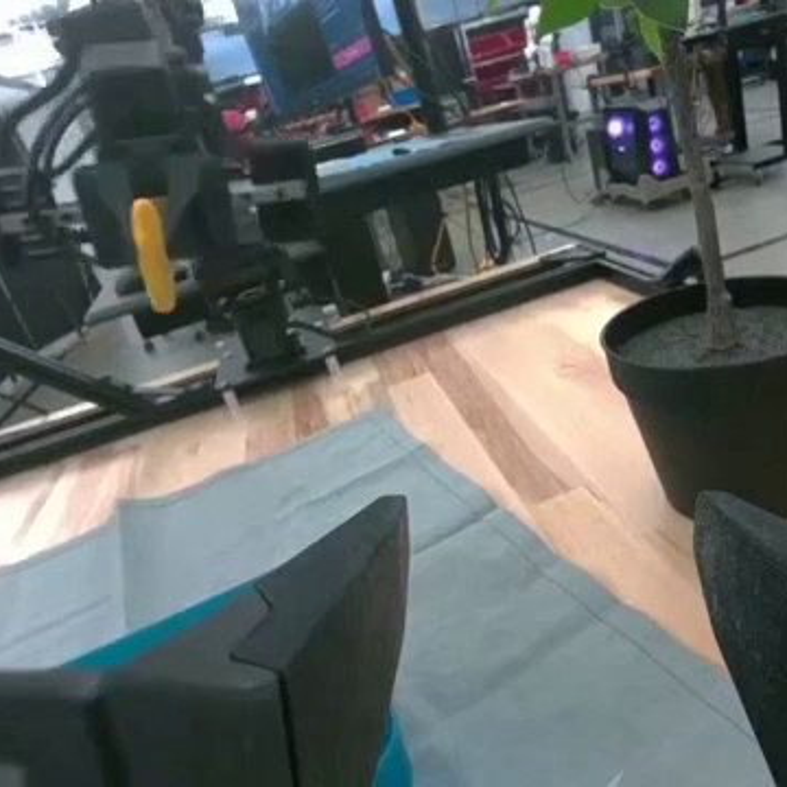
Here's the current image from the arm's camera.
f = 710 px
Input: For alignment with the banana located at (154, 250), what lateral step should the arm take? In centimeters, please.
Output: left 17.0 cm
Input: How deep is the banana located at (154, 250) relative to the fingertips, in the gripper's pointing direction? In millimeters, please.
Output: 247 mm
